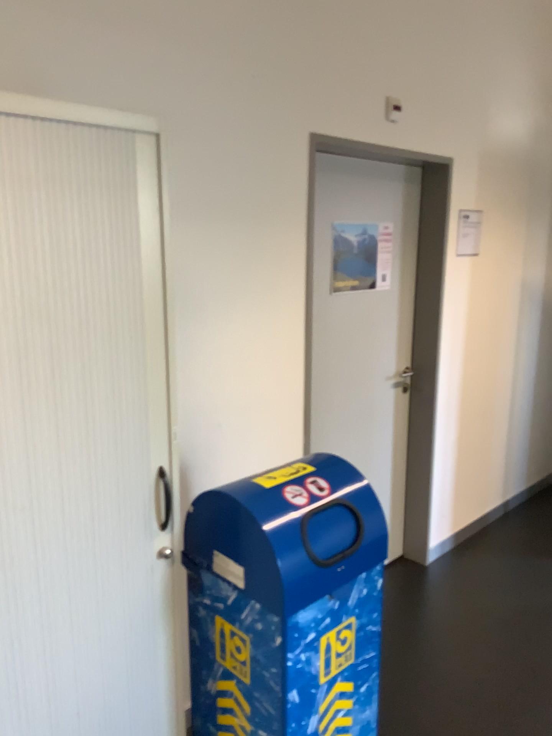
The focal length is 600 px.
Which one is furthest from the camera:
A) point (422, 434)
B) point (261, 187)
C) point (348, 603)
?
point (422, 434)

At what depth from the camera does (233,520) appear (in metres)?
1.40

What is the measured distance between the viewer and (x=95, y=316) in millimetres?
1174

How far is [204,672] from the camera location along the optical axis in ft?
5.00

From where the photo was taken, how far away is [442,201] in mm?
2834

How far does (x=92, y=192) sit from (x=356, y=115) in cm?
145

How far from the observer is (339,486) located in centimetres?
151

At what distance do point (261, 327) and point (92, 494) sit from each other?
1.01 metres

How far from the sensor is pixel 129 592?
133cm

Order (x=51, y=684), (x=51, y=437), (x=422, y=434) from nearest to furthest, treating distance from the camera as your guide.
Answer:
(x=51, y=437) < (x=51, y=684) < (x=422, y=434)

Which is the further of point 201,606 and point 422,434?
point 422,434

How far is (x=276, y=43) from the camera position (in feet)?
6.41

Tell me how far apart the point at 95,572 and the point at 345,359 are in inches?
64.0

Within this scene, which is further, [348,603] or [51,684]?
[348,603]

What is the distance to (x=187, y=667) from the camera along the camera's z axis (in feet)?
5.11

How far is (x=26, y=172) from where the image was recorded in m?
1.05

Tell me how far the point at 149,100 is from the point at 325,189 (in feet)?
3.02

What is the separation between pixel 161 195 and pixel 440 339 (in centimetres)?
174

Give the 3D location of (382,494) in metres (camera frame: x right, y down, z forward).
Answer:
(0.55, 0.69, 3.11)

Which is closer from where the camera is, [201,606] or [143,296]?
[143,296]

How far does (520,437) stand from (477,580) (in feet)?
3.70

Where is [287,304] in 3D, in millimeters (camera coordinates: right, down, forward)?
(46, -200, 2189)

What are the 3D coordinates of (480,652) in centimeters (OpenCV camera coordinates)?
(83, 119, 245)
